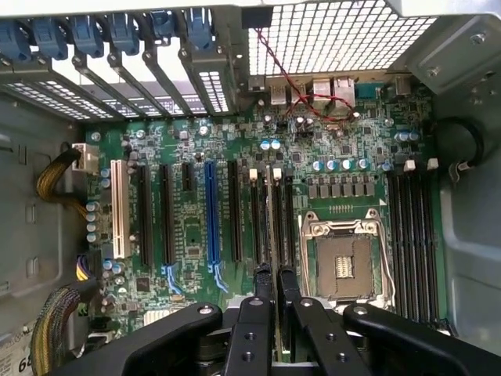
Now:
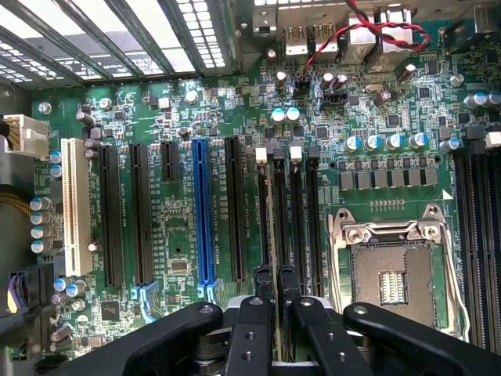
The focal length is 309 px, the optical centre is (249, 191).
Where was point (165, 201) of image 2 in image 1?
[184, 205]
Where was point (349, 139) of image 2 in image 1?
[314, 163]
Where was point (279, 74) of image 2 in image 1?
[266, 117]
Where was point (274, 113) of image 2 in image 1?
[262, 143]
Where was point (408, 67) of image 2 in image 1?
[355, 114]
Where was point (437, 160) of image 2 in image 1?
[375, 178]
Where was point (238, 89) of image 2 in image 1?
[237, 126]
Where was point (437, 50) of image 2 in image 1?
[376, 101]
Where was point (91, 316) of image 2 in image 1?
[129, 288]
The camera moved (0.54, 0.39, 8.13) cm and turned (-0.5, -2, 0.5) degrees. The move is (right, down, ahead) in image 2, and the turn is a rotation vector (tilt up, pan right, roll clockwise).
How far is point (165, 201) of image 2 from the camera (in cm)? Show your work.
Same point in image 1: (184, 205)
Lens distortion: small
Corrected for the turn = (184, 205) rotated by (0.5, 2, -0.5) degrees = (195, 203)
Shift in x = 195 - 165 = 30 px
Pixels from centre = 195 - 249 = -54 px
Depth = (focal length * move right - pixels from centre * move ahead) / shift = (309 * 0.54 - (-54) * 8.13) / 30 = (166.86 - (-439.02)) / 30 = 605.88 / 30 = 20.2 cm
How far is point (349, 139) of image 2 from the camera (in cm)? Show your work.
Same point in image 1: (314, 163)
Lens distortion: small
Corrected for the turn = (314, 163) rotated by (0.5, 2, -0.5) degrees = (325, 159)
Shift in x = 325 - 349 = -24 px
Pixels from centre = 325 - 249 = 76 px
Depth = (focal length * move right - pixels from centre * move ahead) / shift = (309 * 0.54 - 76 * 8.13) / (-24) = (166.86 - 617.88) / (-24) = -451.02 / (-24) = 18.8 cm
